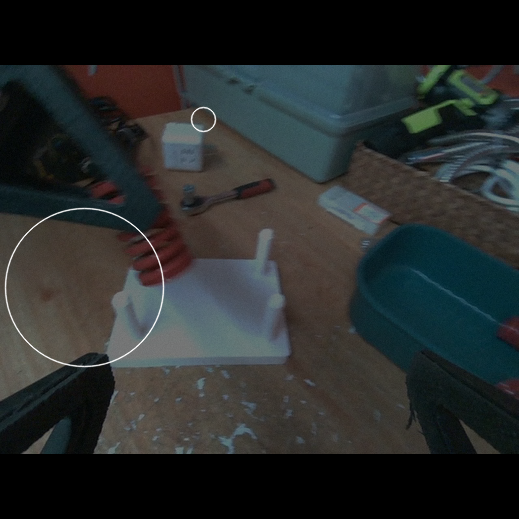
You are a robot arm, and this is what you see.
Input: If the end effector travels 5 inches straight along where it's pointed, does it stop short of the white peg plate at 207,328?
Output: yes
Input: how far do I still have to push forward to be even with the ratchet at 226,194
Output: ~14.7 inches
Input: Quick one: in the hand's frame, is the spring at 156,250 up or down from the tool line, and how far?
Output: up by 0.5 inches
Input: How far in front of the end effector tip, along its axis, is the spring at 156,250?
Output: ~2.2 inches
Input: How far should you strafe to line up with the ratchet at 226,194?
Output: left by 2.0 inches
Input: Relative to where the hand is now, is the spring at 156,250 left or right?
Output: left
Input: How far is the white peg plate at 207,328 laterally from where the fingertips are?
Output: left by 2.0 inches
